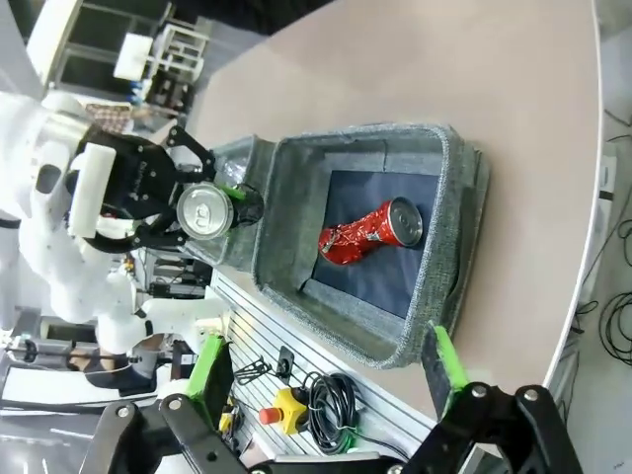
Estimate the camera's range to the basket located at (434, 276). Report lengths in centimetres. around 29.2 cm
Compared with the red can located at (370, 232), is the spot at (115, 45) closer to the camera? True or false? false
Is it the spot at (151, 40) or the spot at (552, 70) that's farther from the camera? the spot at (151, 40)
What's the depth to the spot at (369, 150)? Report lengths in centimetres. around 42.9 cm
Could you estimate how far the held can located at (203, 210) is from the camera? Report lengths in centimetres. around 33.7 cm
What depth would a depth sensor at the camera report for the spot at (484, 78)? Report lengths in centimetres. around 33.0 cm
